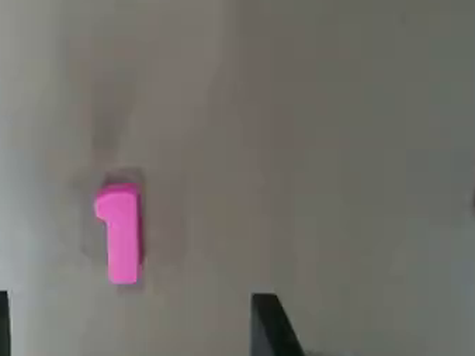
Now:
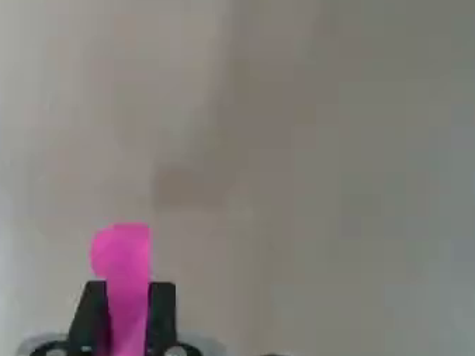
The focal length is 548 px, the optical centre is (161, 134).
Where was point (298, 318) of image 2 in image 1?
[286, 263]
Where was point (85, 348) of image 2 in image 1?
on the gripper
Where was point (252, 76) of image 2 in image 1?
[225, 34]
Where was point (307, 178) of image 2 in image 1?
[285, 129]
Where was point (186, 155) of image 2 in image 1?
[168, 115]
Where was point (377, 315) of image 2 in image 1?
[361, 255]
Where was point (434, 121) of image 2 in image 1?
[406, 66]
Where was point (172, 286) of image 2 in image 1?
on the gripper
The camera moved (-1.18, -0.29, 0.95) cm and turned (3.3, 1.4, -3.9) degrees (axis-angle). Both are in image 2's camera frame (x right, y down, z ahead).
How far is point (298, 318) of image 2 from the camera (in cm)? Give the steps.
Match in image 1: (286, 263)
Lens distortion: small
Without the rotation = (286, 263) rotated by (-3.3, -1.4, 3.9) degrees = (264, 304)
Parallax in x = 264 - 298 = -34 px
Pixels from centre = 264 - 161 = 103 px
Depth = (focal length · move right - pixels from centre · move ahead) / parallax = (548 · (-1.18) - 103 · 0.95) / (-34) = (-646.64 - 97.85) / (-34) = -744.49 / (-34) = 21.9 cm
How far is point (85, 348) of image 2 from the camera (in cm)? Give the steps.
Match in image 1: it moves with the camera, so can't triangulate
Estimated depth ≈ 11.6 cm
